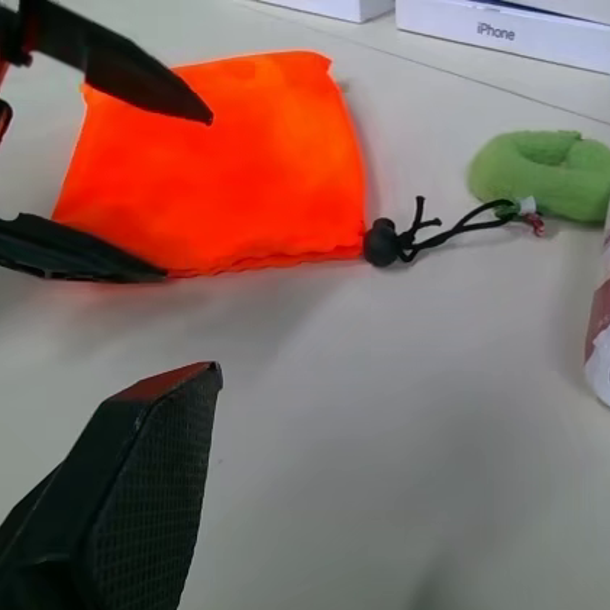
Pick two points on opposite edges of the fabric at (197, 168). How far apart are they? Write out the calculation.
True size ≈ 13.8 cm
Edge pixels: (65, 183), (358, 150)
Apparent size = √((358 − 65)² + (183 − 150)²) = 295 px
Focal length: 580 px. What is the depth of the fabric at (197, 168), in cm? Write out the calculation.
Depth = focal length × true size ÷ apparent size = 580 × 13.8 ÷ 295 = 27.1 cm
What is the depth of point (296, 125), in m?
0.294
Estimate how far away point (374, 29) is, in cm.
44.3
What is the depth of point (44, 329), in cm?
21.7
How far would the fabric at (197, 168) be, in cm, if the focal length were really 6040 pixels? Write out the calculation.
Depth = focal length × true size ÷ apparent size = 6040 × 13.8 ÷ 295 = 282.5 cm
